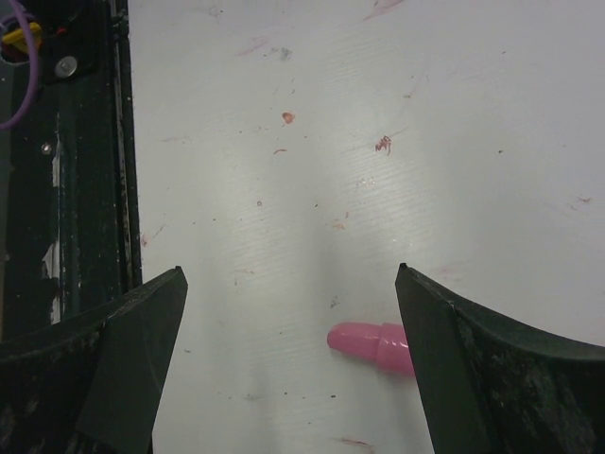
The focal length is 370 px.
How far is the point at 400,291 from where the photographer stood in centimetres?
14.4

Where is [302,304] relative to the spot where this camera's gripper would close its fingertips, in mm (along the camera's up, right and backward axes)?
(-39, 4, -141)

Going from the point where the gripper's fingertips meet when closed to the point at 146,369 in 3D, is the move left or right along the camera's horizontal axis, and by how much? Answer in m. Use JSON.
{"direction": "left", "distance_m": 0.043}

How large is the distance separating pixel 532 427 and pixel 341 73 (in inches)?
13.10

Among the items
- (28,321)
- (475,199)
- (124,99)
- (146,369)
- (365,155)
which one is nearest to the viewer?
(146,369)

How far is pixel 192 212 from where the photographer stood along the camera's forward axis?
0.335 meters

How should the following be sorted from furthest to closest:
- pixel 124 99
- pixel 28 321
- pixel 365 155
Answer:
pixel 124 99
pixel 28 321
pixel 365 155

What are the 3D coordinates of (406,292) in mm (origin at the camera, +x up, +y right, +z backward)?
(-23, 37, -135)

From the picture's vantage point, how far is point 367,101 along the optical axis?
330 mm

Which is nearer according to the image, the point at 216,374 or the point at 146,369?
the point at 146,369

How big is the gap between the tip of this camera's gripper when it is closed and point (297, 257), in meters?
0.153

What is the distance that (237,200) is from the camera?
1.077ft

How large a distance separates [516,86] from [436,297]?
0.910 ft

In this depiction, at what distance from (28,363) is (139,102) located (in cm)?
37.7

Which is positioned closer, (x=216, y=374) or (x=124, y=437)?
(x=124, y=437)

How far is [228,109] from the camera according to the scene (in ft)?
1.179

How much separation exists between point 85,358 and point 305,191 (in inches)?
9.74

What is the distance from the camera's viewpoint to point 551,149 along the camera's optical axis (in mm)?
283

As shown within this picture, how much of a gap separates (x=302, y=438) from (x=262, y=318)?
90 millimetres

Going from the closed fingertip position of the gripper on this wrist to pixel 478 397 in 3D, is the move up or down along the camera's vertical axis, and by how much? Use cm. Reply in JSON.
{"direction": "down", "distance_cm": 1.7}

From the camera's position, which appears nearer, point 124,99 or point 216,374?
point 216,374

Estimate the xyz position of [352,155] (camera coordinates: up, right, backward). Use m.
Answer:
(0.063, 0.040, -0.317)

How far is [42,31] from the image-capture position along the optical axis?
43.3cm

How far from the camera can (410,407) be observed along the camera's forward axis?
25.3 cm

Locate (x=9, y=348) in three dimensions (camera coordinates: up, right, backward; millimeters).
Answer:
(-25, -62, -77)

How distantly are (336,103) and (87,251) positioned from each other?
269 millimetres

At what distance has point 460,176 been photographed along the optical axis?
0.960ft
